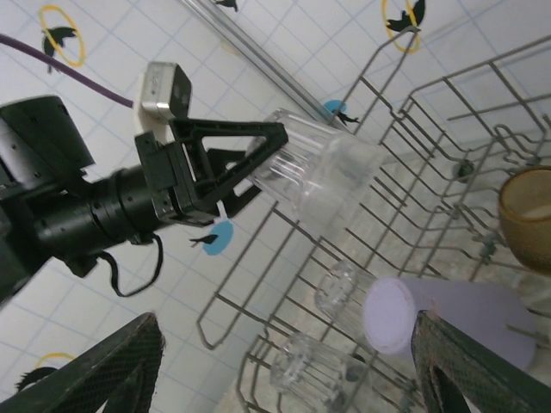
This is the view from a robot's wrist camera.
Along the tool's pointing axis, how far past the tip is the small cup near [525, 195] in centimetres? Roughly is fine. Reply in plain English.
The small cup near [525, 195] is 16 cm ahead.

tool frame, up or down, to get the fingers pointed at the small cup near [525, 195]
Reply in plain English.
Go down.

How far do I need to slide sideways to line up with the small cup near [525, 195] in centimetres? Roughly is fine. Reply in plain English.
I'd say 18 cm to the right.

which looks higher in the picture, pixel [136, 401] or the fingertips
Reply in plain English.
In the picture, the fingertips appear higher than pixel [136, 401].

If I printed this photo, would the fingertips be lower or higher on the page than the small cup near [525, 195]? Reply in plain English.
The fingertips are lower in the photo.

